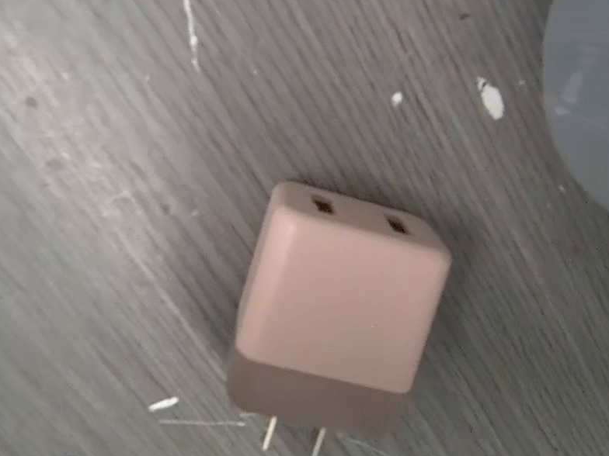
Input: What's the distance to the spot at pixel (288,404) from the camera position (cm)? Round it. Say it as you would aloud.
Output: twelve centimetres
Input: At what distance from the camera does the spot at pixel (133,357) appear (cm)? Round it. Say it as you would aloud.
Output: fourteen centimetres
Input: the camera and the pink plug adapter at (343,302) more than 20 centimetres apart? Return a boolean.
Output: false
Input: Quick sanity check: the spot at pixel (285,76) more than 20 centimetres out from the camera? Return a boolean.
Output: false
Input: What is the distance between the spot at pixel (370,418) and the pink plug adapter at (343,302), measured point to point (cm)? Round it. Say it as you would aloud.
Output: three centimetres
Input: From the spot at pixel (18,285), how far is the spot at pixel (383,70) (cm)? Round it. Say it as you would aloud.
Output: ten centimetres
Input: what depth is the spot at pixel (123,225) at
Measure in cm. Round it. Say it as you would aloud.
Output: thirteen centimetres
